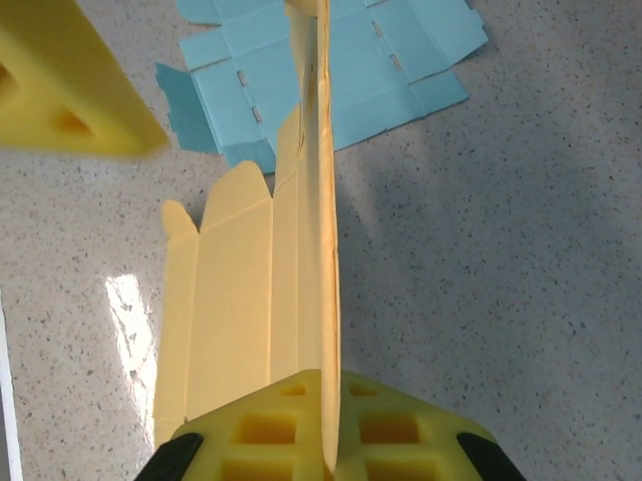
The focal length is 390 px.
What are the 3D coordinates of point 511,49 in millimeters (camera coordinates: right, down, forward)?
(184, -191, 380)

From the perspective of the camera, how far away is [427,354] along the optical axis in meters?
0.308

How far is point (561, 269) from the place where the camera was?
0.320 meters

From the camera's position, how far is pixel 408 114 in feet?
1.194

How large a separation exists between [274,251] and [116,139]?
17.8 cm

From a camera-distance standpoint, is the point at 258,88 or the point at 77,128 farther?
the point at 258,88

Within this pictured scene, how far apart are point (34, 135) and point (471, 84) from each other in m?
0.384

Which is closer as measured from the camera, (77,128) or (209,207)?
(77,128)

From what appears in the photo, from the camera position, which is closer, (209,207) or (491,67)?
(209,207)

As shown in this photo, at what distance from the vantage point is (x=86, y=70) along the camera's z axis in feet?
0.241

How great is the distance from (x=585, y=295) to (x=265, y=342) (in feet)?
0.852

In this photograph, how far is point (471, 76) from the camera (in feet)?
1.226

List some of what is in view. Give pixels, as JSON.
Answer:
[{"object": "blue blank", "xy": [335, 69]}]

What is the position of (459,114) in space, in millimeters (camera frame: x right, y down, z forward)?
(128, -121, 363)

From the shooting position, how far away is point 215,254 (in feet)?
0.978

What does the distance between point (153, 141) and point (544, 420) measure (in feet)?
1.077

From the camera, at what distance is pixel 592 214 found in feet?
1.087

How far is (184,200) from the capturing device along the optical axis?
0.353m
